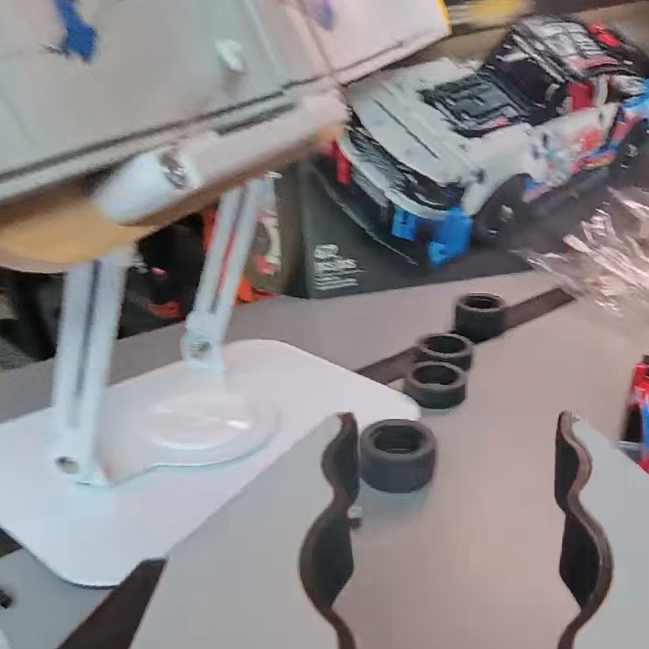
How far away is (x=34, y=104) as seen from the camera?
0.219 m

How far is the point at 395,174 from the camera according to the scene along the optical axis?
59.1 centimetres

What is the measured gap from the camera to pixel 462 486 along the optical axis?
1.161 feet

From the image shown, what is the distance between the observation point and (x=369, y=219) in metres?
0.599
